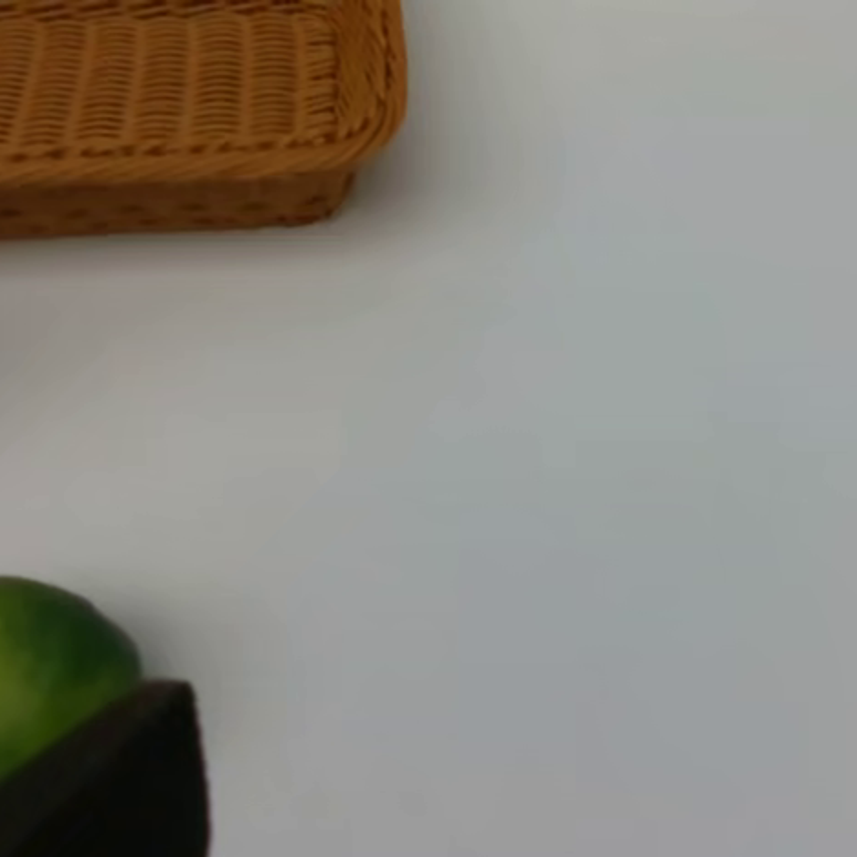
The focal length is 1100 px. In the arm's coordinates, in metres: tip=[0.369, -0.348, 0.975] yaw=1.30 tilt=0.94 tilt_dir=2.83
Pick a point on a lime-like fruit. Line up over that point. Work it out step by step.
Lime-like fruit: pixel (46, 678)
Where the gripper would land: below the image
Error right in the image ≈ -0.146 m
Error up in the image ≈ 0.073 m
Image right, in the arm's axes = (cos(yaw), sin(yaw)) = (cos(1.30), sin(1.30)) = (0.267, 0.964)
Image up, in the arm's axes = (-sin(yaw), cos(yaw)) = (-0.964, 0.267)
Move = error right * image right + error up * image up = -0.146 * (0.267, 0.964) + 0.073 * (-0.964, 0.267) = (-0.109, -0.121) m
New position = tip + move = (0.369, -0.348) + (-0.109, -0.121) = (0.260, -0.469) m
Length of the move = sqrt((-0.109)^2 + (-0.121)^2) = 0.163 m
Already lined up (within 0.02 m)? 0.163 >= 0.02, so no
